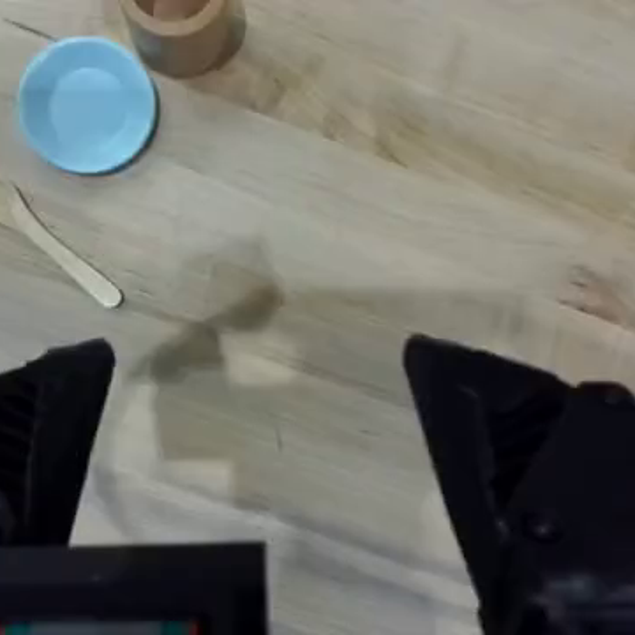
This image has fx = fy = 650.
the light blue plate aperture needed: 8cm
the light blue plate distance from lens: 38cm
